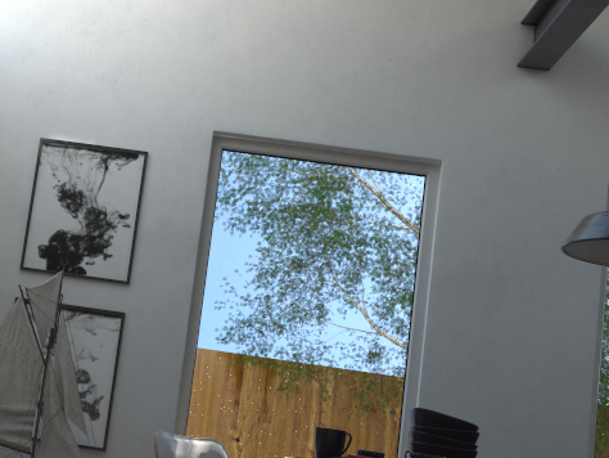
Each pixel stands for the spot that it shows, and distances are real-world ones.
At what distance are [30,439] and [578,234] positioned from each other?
82.5 inches

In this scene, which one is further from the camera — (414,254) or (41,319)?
(414,254)

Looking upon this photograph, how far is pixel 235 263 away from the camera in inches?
191

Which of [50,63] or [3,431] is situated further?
[50,63]

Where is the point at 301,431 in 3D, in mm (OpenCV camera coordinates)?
(-28, 850, 4733)

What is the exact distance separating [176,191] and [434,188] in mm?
1108

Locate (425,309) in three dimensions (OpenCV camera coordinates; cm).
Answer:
(49, 34, 482)

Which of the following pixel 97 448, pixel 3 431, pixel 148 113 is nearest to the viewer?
pixel 3 431

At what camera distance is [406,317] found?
4.87 m

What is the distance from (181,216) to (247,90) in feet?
2.05

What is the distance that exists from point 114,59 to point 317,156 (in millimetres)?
977

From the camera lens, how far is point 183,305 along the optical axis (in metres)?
4.70

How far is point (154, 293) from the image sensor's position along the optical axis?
4699 millimetres

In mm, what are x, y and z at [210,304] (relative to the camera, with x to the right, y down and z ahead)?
(-411, 323, 4804)

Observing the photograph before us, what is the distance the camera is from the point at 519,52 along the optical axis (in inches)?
198

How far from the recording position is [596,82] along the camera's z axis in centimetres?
504

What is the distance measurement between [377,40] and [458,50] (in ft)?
1.14

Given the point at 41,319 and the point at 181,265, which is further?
the point at 181,265

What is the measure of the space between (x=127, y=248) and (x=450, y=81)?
157 centimetres

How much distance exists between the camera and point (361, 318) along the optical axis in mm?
4847

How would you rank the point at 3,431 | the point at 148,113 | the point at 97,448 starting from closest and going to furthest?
the point at 3,431 < the point at 97,448 < the point at 148,113

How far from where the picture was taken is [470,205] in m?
4.89

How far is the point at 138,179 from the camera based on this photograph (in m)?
4.78
